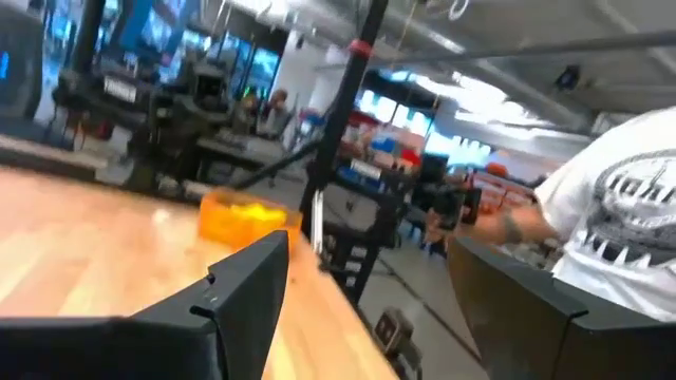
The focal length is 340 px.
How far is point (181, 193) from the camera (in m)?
0.746
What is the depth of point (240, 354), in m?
0.068
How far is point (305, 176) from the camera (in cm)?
88.7
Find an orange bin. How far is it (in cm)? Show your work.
Pixel: (240, 216)
Edge pixels: (201, 209), (297, 240)
Apparent span = √((297 - 201)² + (240 - 209)²) = 101 px
Physical span ≈ 20.0 cm
Depth = focal length × physical span / apparent span = 340 × 20.0 / 101 = 67.3 cm
